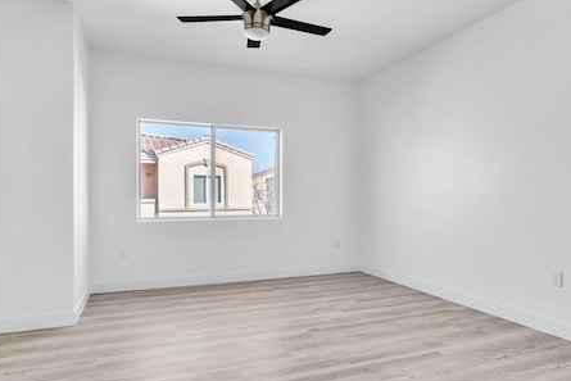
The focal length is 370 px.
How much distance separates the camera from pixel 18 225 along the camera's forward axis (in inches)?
112

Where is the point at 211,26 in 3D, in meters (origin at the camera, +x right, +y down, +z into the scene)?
(-0.72, -1.56, 3.58)

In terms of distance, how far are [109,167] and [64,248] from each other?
1389 millimetres

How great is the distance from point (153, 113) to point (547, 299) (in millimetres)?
4232

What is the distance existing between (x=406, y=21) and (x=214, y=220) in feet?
9.73

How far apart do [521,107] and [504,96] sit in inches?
7.8

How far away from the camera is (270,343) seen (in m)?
2.68

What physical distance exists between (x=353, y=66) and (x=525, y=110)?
2156 mm

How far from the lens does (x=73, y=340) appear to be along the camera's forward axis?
266cm

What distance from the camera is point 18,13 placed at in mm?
2903

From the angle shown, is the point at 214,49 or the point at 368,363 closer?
the point at 368,363

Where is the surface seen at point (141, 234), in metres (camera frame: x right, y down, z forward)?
(-1.69, 0.51, 4.27)

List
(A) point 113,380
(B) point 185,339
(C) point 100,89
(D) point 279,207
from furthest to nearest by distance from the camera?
(D) point 279,207, (C) point 100,89, (B) point 185,339, (A) point 113,380

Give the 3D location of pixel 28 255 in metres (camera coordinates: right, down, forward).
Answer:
(-2.06, 0.53, 2.88)

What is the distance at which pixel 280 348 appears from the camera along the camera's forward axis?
102 inches

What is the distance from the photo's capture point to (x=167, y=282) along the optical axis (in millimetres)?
4313

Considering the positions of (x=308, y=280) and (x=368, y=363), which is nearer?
(x=368, y=363)

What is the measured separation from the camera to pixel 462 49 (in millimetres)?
3791

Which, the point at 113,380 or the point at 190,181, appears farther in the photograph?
the point at 190,181

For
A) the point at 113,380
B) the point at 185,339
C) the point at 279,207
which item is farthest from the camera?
the point at 279,207

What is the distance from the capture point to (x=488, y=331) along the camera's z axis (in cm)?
298

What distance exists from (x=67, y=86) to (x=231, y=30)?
160 centimetres

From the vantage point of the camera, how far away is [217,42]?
397cm
